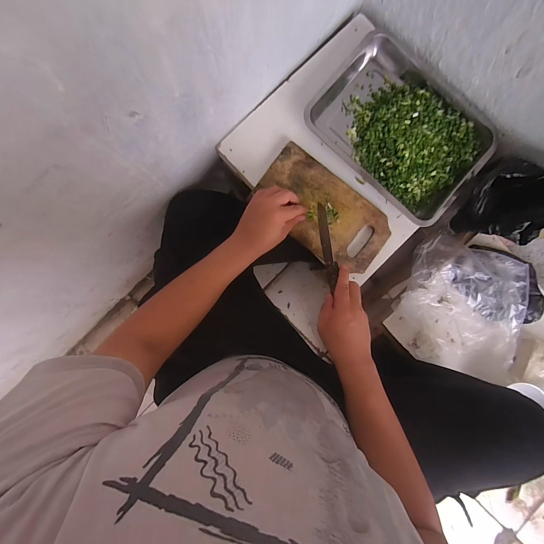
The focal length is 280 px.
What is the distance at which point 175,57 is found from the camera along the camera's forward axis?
0.318 m

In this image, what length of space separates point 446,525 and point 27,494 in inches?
53.40

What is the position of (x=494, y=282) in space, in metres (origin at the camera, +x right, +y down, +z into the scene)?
(0.497, 0.024, 0.627)

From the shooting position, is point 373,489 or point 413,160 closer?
point 373,489

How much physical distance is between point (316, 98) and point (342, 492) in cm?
60.6

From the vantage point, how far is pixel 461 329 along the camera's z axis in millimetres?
666

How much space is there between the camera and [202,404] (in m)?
0.283

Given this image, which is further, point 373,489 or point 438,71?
point 438,71

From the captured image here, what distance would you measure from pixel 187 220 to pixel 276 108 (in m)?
0.398

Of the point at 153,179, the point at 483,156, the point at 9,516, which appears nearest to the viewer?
the point at 9,516

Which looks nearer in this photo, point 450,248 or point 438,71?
point 438,71

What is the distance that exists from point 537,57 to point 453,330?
53.1 cm

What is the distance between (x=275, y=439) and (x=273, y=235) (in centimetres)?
33.0

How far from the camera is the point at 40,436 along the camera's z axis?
21.2 cm

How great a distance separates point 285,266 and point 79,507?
0.783 meters

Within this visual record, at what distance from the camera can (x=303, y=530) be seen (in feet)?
0.672

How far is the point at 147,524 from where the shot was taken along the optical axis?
17.4cm

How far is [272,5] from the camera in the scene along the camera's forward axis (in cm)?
38.2

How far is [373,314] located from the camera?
36.25 inches

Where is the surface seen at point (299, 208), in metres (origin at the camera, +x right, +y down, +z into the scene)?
(0.053, -0.120, 0.529)

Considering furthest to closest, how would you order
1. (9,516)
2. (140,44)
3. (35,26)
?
(140,44) → (35,26) → (9,516)

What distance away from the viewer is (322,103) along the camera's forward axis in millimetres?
553

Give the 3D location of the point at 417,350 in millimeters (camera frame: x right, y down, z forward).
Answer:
(334, 180, 644)
